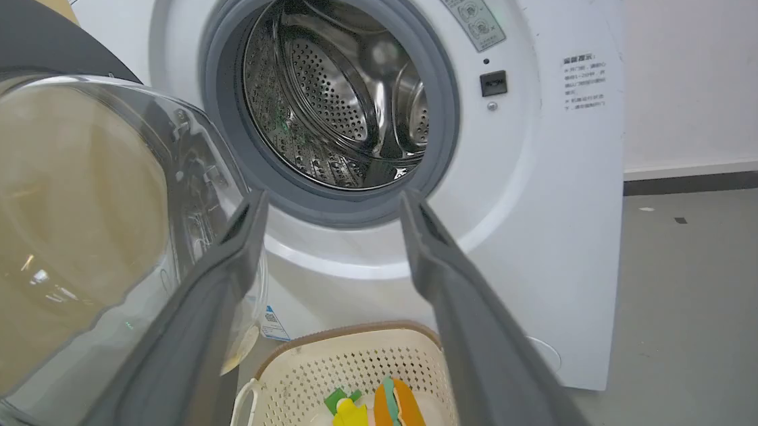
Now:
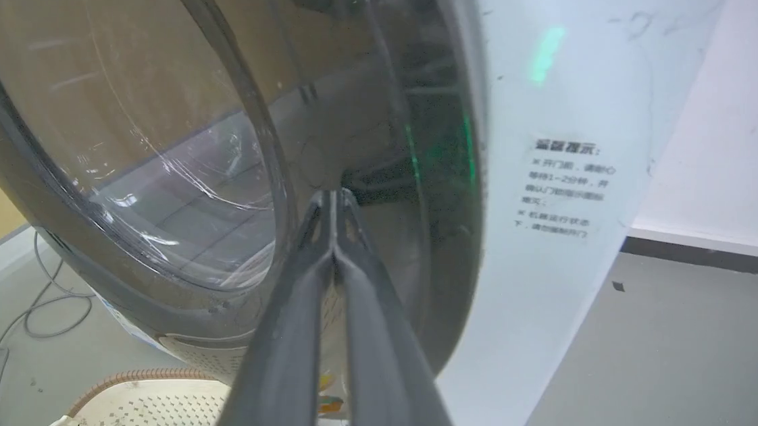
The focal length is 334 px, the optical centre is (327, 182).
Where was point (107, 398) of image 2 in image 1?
[278, 365]
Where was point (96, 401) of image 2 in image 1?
[272, 367]
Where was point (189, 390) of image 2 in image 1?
[347, 348]
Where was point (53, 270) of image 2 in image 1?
hidden
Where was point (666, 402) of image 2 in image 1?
out of view
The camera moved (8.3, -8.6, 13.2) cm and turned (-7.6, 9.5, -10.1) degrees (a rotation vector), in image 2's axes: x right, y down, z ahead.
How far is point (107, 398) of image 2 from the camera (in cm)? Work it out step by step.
In image 1: (278, 365)
Lens distortion: too large to triangulate
Estimated depth ≈ 42.5 cm
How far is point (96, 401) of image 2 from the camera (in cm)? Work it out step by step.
In image 1: (272, 367)
Lens distortion: too large to triangulate
Estimated depth ≈ 41.9 cm
